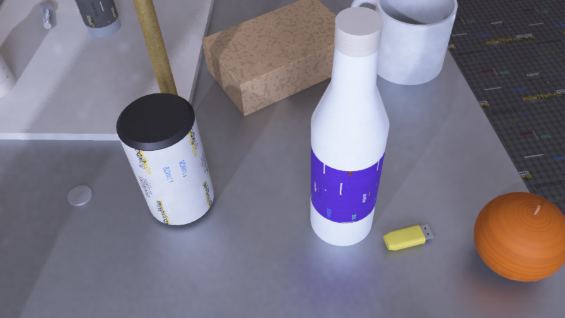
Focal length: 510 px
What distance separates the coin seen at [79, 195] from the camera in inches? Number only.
20.9
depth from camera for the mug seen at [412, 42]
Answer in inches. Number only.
22.5
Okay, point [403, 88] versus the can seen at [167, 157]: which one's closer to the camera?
can seen at [167, 157]
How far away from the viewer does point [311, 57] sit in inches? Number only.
23.2
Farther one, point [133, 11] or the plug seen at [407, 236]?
point [133, 11]
